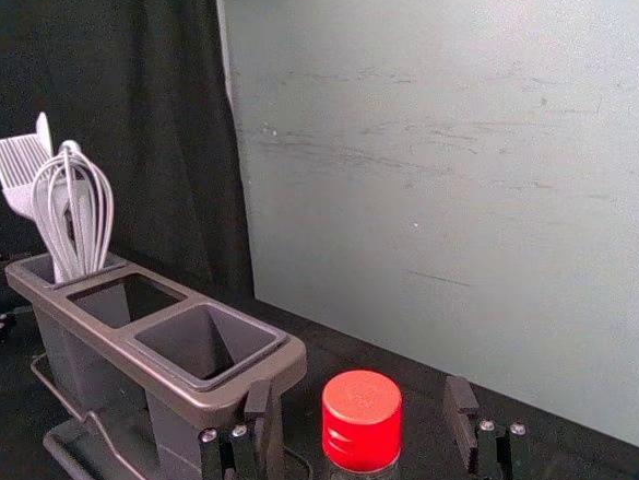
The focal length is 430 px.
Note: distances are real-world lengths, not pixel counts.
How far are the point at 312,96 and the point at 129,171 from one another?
40.6 centimetres

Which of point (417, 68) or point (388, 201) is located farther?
point (388, 201)

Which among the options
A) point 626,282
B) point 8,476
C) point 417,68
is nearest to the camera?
point 8,476

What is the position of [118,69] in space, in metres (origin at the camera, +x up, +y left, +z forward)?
(0.323, 0.380, 0.812)

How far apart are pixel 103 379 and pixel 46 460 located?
108mm

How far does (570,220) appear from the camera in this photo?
595mm

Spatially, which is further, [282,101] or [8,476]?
[282,101]

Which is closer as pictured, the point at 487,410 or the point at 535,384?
the point at 487,410

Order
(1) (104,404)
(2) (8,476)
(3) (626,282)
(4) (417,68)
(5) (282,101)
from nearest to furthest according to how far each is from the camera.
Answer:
1. (1) (104,404)
2. (2) (8,476)
3. (3) (626,282)
4. (4) (417,68)
5. (5) (282,101)

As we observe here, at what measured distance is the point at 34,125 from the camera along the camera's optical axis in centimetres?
75.4

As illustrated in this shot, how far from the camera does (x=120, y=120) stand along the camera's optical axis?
33.21 inches

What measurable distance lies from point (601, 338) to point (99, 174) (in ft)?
2.209

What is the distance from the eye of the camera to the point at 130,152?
0.874 metres

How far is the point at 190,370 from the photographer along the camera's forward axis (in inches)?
9.51

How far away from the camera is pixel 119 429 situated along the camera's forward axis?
35.7 centimetres

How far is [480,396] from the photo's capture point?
39.9 centimetres

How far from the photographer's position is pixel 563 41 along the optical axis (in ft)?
1.761

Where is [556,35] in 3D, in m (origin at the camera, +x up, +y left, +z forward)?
(0.263, -0.305, 0.539)

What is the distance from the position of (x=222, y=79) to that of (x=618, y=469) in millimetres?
887

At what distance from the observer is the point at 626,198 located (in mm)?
547

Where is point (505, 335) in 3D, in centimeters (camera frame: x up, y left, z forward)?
(-15.8, -30.7, 70.5)

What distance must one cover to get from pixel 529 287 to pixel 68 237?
24.33 inches

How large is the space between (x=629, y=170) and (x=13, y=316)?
0.697 metres
